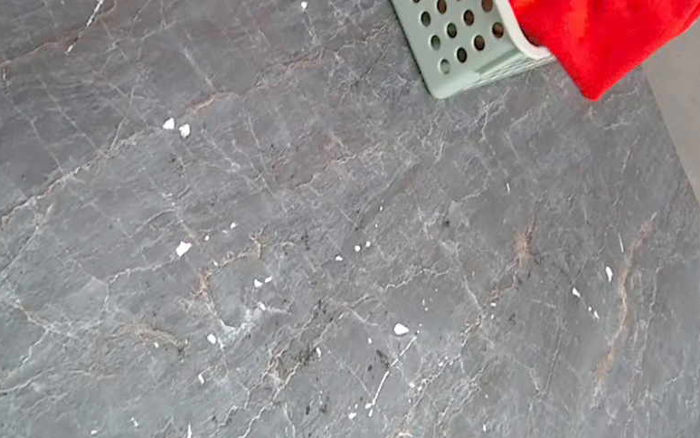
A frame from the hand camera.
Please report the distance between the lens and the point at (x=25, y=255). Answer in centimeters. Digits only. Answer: 23.6
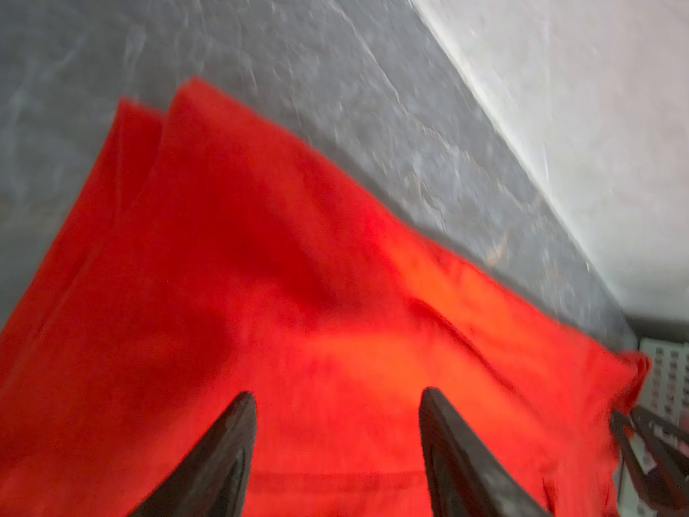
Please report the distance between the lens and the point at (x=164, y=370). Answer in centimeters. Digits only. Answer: 9.6
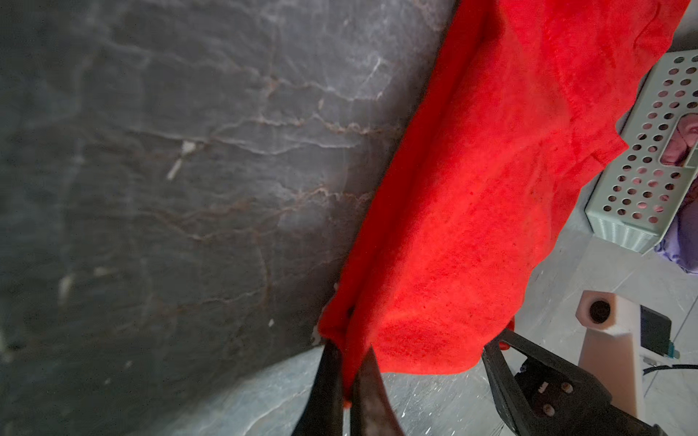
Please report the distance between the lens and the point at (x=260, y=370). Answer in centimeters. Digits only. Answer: 8.2
